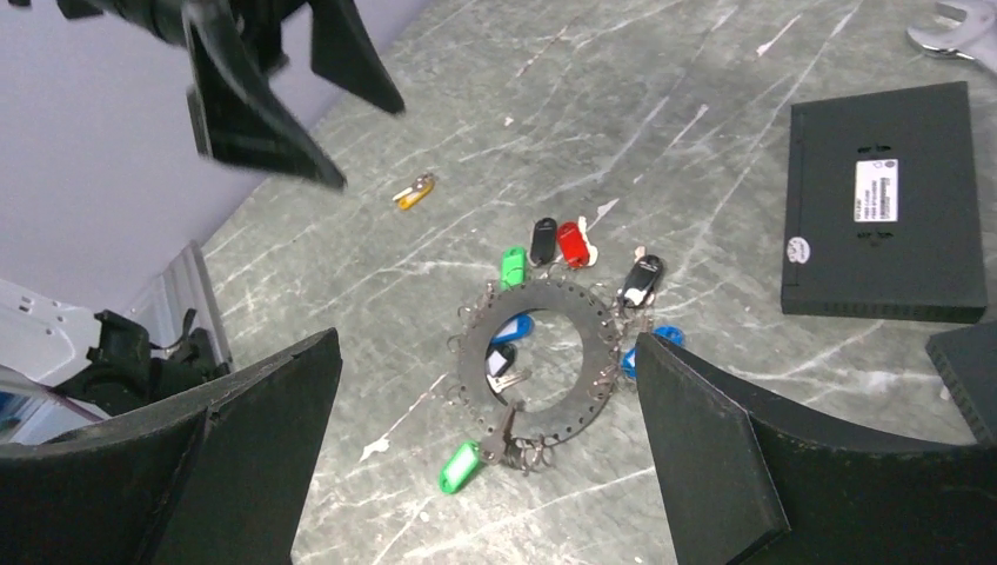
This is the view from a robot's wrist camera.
In gripper-forward terms, how far away is the black box at (884,246) from the tips? Use a full sentence.
Moving straight along its axis, the tool tip reaches the level of the black box at (884,246) after 13.3 centimetres.
Tell me how much farther the gripper must advance to line up with the silver wrench at (967,41). Use a full sentence.
Projected onto the approach axis, the distance from the fingertips to the silver wrench at (967,41) comes to 27.6 centimetres.
Should the hand be moved left or right to match up with the silver wrench at (967,41)? Use a full sentence.
The lateral correction needed for the silver wrench at (967,41) is to the right.
The black box at (884,246) left of the gripper?
No
